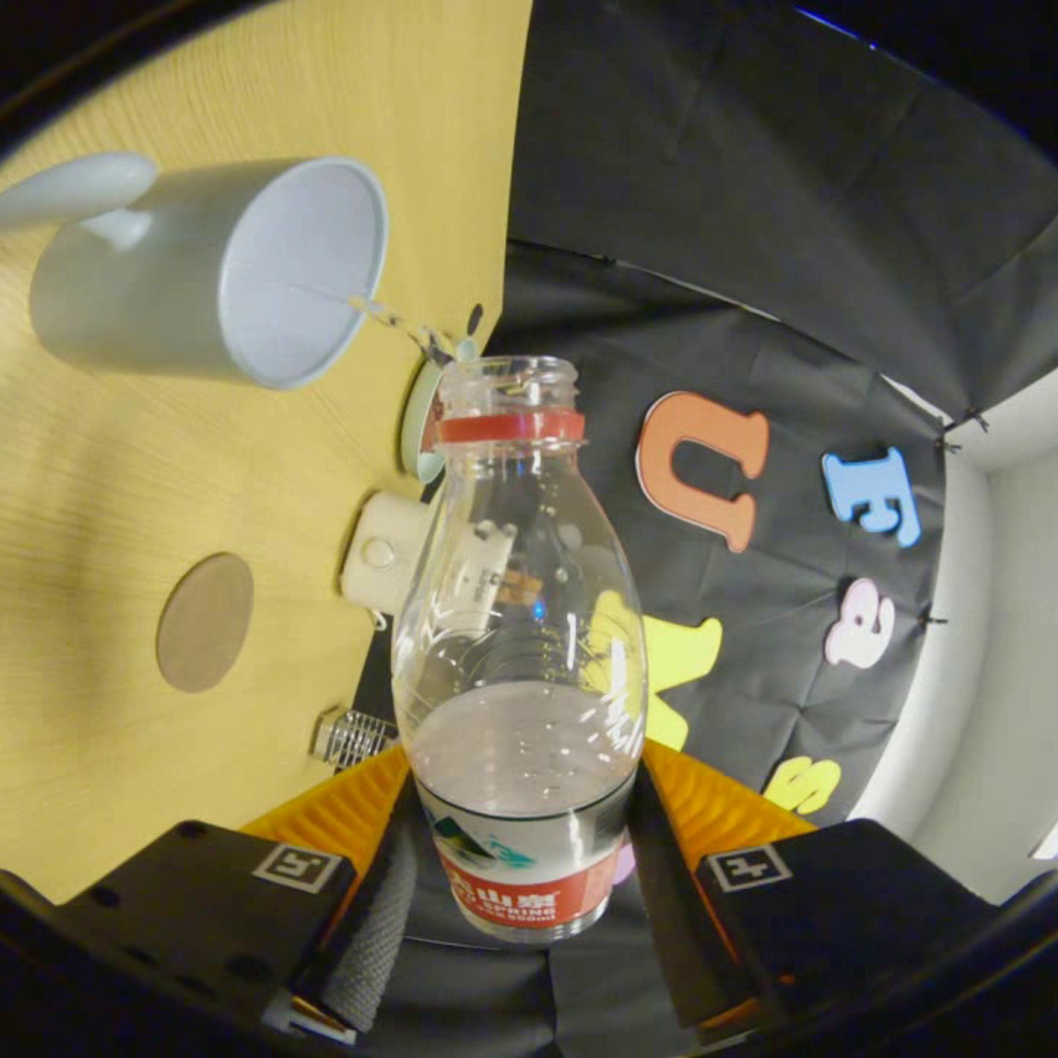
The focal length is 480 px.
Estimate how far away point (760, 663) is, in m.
0.932
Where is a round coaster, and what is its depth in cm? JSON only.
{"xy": [206, 622], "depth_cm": 26.8}
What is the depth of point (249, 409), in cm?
26.5
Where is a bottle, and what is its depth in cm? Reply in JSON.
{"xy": [519, 647], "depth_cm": 9.1}
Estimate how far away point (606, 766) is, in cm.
9.5
